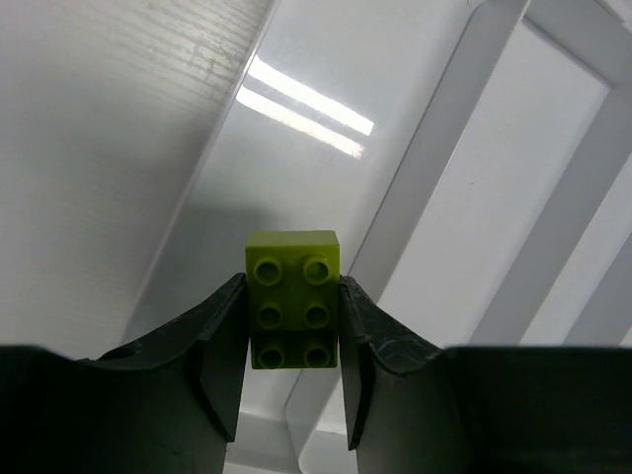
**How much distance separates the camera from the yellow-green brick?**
Approx. 5.2 inches.

